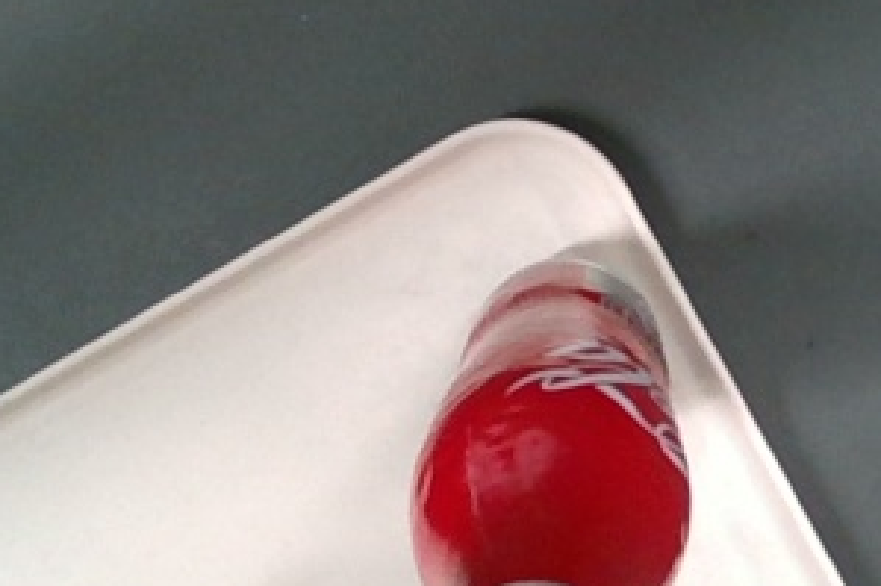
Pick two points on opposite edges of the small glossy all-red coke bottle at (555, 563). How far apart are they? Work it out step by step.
True size: about 4.2 cm
Endpoints: (419, 563), (676, 563)
Size in pixels = 676 - 419 = 257 px
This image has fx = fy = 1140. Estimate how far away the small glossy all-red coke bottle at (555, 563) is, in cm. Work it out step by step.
Depth = focal length * true size / size in pixels = 1140 * 4.2 / 257 = 18.6 cm
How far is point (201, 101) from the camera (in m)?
0.315
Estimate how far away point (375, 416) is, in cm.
32.7
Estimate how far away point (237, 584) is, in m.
0.339
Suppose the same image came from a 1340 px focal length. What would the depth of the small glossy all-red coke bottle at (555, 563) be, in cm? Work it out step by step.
Depth = focal length * true size / size in pixels = 1340 * 4.2 / 257 = 21.9 cm
